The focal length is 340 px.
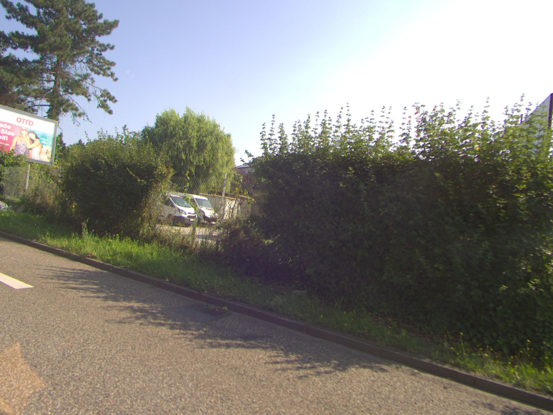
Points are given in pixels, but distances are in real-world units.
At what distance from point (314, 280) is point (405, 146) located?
272 cm

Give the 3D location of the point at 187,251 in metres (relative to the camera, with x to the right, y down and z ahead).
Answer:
(-2.24, 1.06, 8.44)

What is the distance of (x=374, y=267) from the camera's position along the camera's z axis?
19.3 ft

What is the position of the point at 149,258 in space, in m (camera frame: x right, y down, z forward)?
(-2.69, 1.04, 7.10)

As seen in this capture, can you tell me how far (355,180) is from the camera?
19.0ft

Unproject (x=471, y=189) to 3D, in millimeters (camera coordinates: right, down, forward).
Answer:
(2759, -245, 4971)

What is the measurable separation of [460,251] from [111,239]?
8129 millimetres

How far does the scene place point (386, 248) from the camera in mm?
5575

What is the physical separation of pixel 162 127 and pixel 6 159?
1624cm

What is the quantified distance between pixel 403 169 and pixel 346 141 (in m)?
1.00

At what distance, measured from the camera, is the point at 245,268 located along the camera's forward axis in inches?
288

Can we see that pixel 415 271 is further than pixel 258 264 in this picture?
No

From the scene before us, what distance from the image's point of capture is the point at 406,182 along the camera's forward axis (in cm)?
549

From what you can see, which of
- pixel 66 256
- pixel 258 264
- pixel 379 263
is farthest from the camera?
pixel 66 256

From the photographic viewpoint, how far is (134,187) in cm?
953

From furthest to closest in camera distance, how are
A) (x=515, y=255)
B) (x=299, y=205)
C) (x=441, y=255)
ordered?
(x=299, y=205), (x=441, y=255), (x=515, y=255)

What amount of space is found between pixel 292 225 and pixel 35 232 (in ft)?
24.7

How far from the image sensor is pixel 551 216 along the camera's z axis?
182 inches

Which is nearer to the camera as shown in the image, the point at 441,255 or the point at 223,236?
the point at 441,255

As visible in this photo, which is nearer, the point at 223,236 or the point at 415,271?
the point at 415,271

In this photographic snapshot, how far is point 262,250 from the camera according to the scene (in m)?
7.21

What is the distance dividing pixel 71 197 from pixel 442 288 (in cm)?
1215

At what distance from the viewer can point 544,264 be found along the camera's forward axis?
15.1 feet
